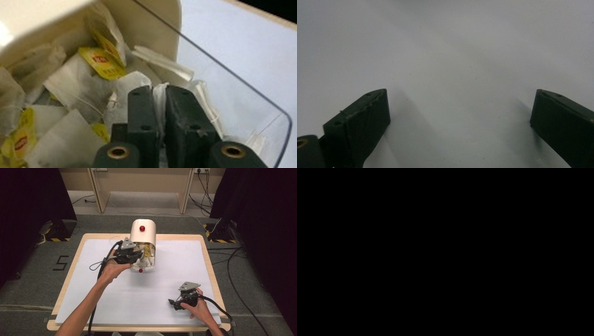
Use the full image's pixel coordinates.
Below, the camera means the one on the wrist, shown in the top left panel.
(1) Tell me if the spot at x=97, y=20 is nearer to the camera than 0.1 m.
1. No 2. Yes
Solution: 1.
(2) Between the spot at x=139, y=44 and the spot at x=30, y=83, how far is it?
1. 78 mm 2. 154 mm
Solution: 1.
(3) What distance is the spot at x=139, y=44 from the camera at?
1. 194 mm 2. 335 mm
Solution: 1.
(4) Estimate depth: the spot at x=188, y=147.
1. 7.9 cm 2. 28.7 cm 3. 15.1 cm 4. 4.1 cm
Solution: 1.
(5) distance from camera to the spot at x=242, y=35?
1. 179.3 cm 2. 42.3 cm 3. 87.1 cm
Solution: 2.
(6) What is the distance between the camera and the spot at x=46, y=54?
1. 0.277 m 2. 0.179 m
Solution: 2.
